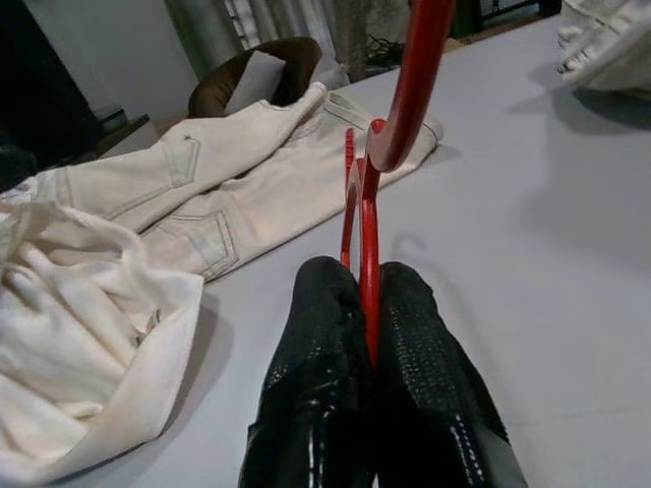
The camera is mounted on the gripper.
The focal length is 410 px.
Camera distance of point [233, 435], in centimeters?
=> 19.0 centimeters
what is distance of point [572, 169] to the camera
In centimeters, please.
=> 27.2 centimeters
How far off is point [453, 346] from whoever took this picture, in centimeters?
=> 6.9 centimeters
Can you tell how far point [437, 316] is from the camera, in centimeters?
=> 7.6 centimeters
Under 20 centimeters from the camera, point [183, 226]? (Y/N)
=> N
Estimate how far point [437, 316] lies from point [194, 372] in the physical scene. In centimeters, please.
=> 19.4 centimeters
